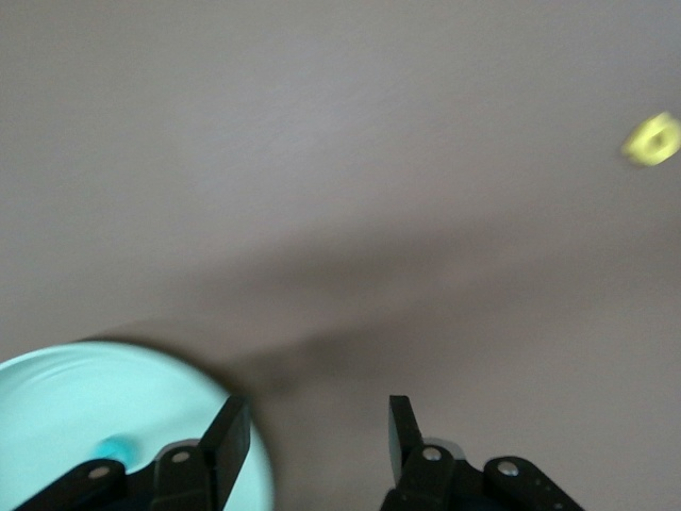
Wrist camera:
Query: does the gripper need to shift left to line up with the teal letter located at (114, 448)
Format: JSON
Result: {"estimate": true}
